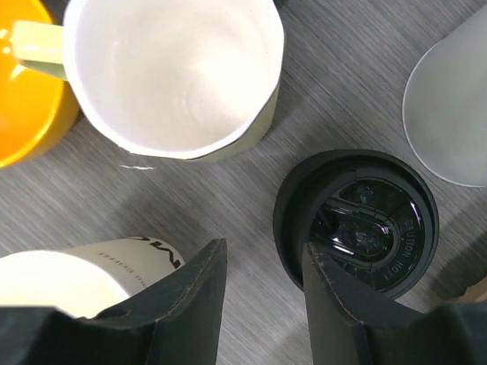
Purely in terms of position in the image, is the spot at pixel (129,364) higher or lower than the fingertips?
The spot at pixel (129,364) is lower in the image.

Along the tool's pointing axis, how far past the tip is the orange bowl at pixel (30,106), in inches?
4.1 inches more.

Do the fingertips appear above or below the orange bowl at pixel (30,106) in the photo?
The fingertips appear below the orange bowl at pixel (30,106) in the photo.

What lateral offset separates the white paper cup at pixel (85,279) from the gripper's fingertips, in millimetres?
Estimate: 72 millimetres left.

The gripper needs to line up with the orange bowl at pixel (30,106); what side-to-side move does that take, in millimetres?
It comes to 148 millimetres left.

